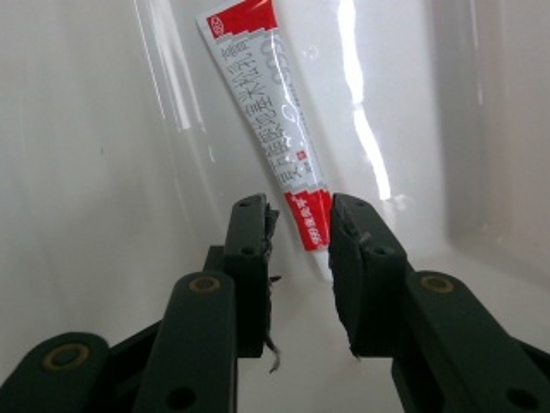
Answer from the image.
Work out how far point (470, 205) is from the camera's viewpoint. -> 0.189 metres or so.
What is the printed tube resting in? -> The printed tube is resting in a white, shiny plastic-looking container.
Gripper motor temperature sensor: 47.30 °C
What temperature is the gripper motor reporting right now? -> 47.30 °C
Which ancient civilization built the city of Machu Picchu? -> Machu Picchu was built by the Inca in the 15th century.
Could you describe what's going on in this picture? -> A dark two-fingered gripper reaches in from the bottom of the view, with its jaws open. Between and beyond the fingertips, a red, white and silvery-grey tube with printed writing lies in a smooth white container. Bright reflections of light streak across the container's glossy surface.
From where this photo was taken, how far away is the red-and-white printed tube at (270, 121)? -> 0.168 metres.
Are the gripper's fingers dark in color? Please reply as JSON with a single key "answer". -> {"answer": "yes"}
